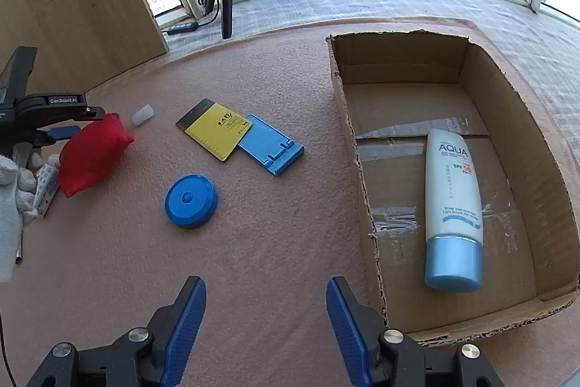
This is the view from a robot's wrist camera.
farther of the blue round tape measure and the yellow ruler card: the yellow ruler card
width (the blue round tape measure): 5 cm
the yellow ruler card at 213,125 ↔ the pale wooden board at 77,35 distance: 37 cm
